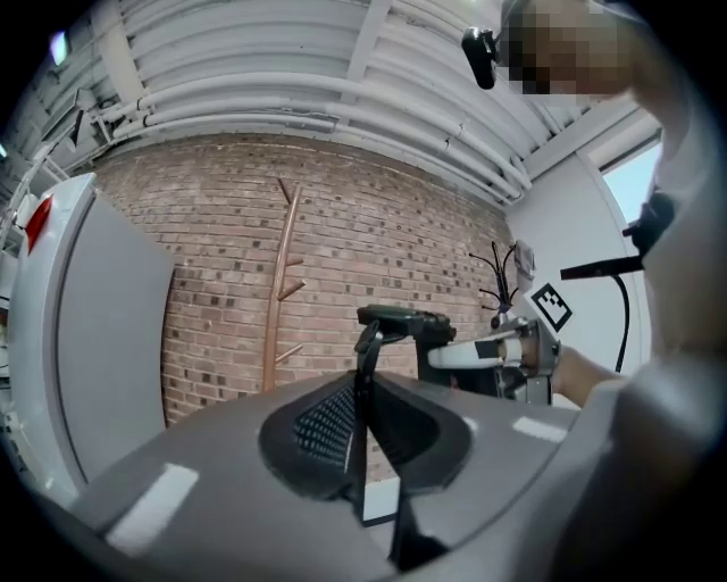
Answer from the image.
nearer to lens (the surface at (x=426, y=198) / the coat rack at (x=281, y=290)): the coat rack at (x=281, y=290)
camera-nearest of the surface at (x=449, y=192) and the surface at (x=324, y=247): the surface at (x=324, y=247)
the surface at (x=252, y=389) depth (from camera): 23.6 inches
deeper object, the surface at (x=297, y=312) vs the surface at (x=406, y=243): the surface at (x=406, y=243)
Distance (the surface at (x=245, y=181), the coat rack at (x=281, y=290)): 32.4 inches
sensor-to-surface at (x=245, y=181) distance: 29.9 inches
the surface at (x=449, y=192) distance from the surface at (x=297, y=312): 57.7 inches
